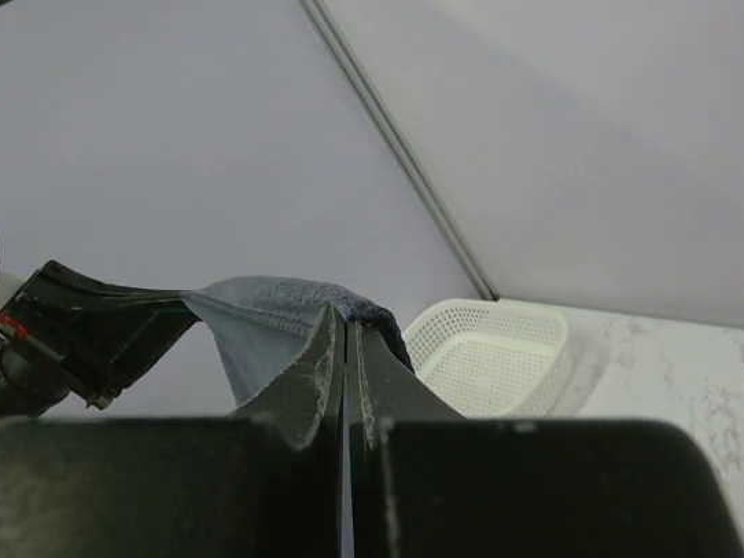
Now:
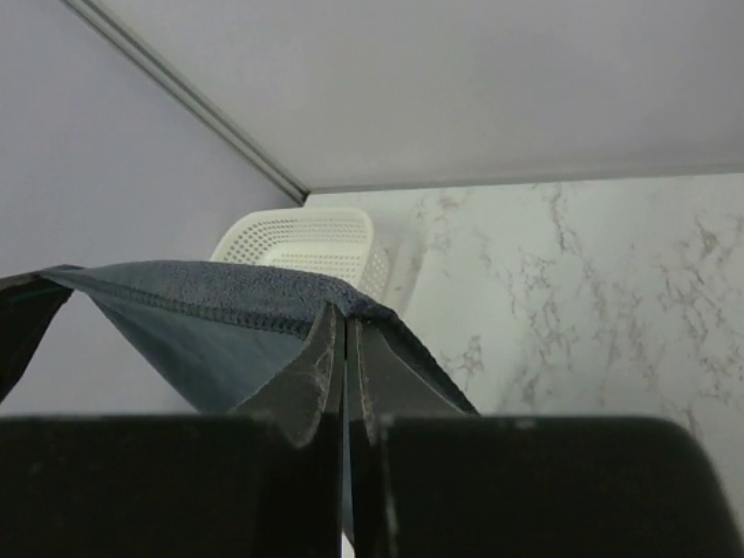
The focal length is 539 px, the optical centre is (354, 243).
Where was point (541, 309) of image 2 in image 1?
[721, 433]
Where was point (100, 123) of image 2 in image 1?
[364, 199]
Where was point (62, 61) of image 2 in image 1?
[354, 151]
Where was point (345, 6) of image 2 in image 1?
[590, 151]
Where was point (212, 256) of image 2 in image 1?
[410, 325]
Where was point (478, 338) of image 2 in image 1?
hidden
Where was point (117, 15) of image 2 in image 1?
[399, 128]
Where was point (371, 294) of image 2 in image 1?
[554, 385]
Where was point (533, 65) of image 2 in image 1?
out of view
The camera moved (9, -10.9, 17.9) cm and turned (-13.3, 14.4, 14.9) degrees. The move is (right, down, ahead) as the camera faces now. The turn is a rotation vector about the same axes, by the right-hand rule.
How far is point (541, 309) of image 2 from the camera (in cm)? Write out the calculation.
Match in image 1: (721, 433)
Lens distortion: small
Corrected for the turn = (721, 433) rotated by (13.3, -14.4, -14.9) degrees = (556, 219)
Shift in y = 219 - 309 = -90 px
Pixels from centre = 219 - 243 = -24 px
Depth = (focal length * move down - pixels from centre * move ahead) / shift = (539 * (-10.9) - (-24) * 17.9) / (-90) = (-5875.1 - (-429.6)) / (-90) = -5445.5 / (-90) = 60.5 cm
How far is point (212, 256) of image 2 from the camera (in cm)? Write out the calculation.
Match in image 1: (410, 325)
Lens distortion: small
Corrected for the turn = (410, 325) rotated by (13.3, -14.4, -14.9) degrees = (278, 201)
Shift in x = 278 - 212 = 66 px
Pixels from centre = 278 - 354 = -76 px
Depth = (focal length * move right - pixels from centre * move ahead) / shift = (539 * 9 - (-76) * 17.9) / 66 = (4851 - (-1360.4)) / 66 = 6211.4 / 66 = 94.1 cm
